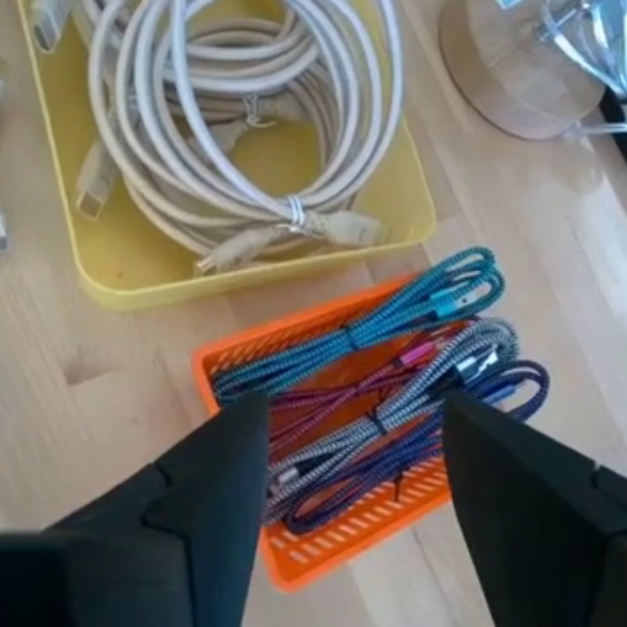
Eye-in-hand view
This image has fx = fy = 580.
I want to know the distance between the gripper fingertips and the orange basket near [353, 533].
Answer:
~18.6 cm
